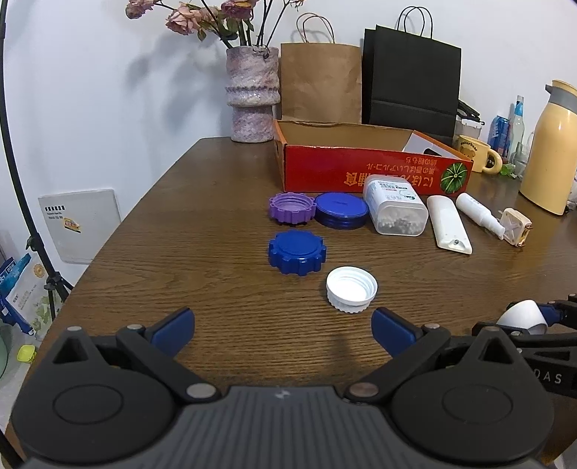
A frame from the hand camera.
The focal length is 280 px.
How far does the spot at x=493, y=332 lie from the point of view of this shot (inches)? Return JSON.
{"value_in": 3.0}
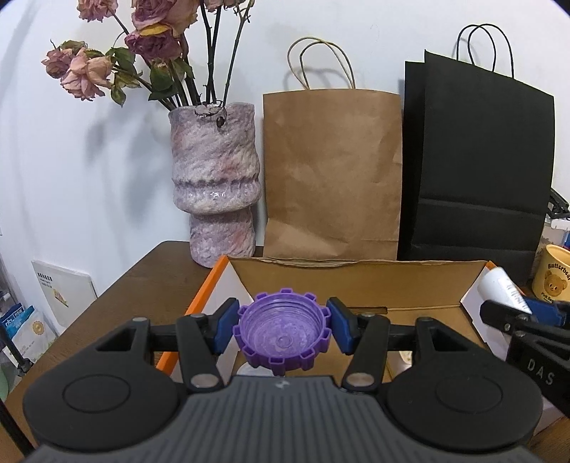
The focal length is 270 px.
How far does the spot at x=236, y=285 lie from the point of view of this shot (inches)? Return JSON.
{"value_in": 11.3}
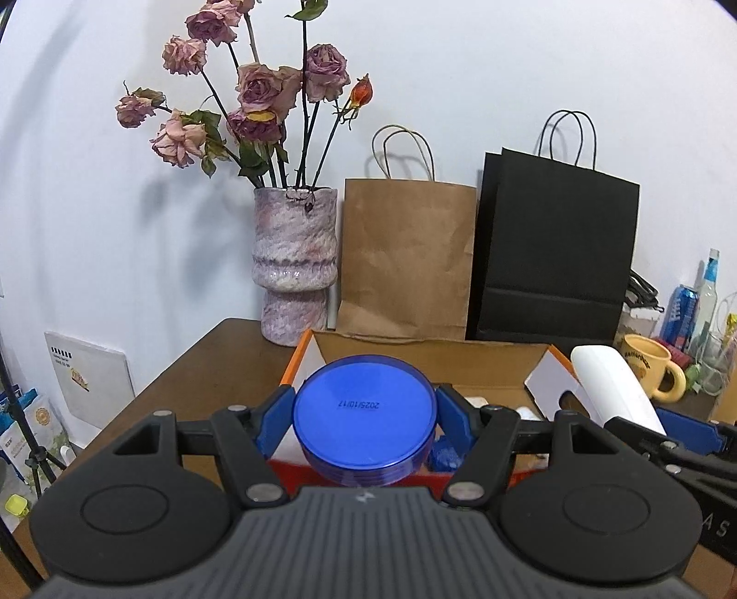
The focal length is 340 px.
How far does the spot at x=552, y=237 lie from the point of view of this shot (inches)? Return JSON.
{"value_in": 17.4}
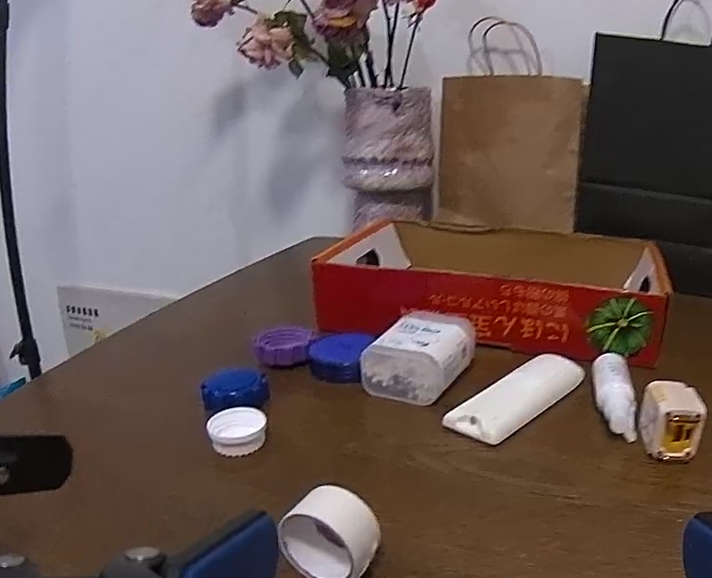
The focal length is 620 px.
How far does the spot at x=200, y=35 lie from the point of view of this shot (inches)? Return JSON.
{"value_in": 42.7}
